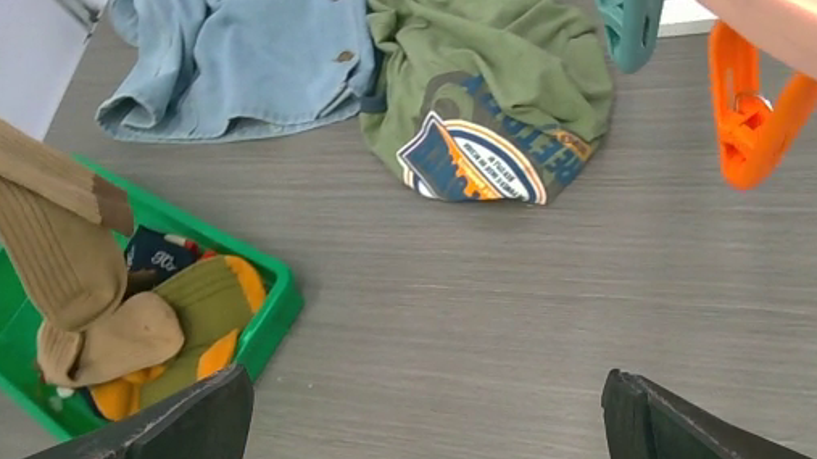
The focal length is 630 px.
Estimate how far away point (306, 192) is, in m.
0.678
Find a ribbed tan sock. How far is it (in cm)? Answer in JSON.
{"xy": [52, 210], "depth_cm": 45.7}
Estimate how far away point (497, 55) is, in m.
0.573
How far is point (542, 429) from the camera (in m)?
0.518
